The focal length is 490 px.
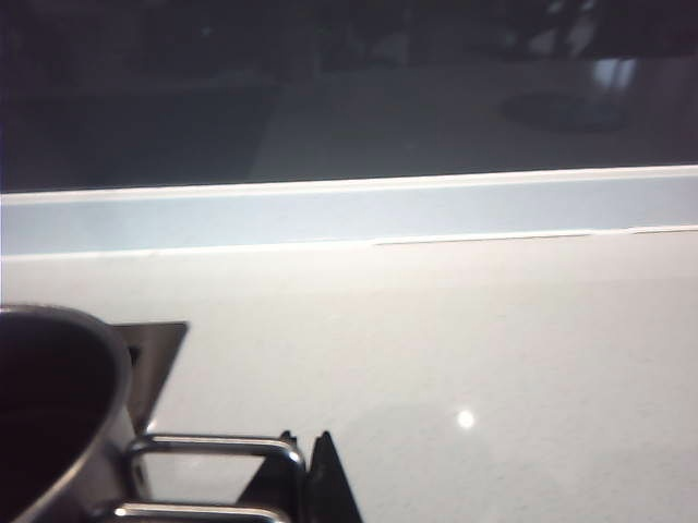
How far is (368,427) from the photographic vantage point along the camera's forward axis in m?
0.273

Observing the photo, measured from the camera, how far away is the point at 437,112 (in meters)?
0.410

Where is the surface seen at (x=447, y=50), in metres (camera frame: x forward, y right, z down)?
(0.385, 0.071, -0.162)

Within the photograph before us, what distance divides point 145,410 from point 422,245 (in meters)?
0.260

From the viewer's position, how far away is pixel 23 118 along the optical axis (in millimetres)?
401

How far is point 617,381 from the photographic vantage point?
297 mm

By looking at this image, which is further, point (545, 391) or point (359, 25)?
point (359, 25)

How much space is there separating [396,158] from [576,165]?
159 millimetres

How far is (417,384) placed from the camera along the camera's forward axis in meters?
0.299

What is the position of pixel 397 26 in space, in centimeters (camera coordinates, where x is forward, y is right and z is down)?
(37.5, 3.2, -17.6)

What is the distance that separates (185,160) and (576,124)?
0.332m

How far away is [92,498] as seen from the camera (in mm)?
81

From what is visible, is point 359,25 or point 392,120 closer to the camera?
point 359,25

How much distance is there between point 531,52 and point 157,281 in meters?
0.349

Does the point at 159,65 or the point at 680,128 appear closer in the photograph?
the point at 159,65

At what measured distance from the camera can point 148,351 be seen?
0.331 metres

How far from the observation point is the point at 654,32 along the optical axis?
38.3 cm
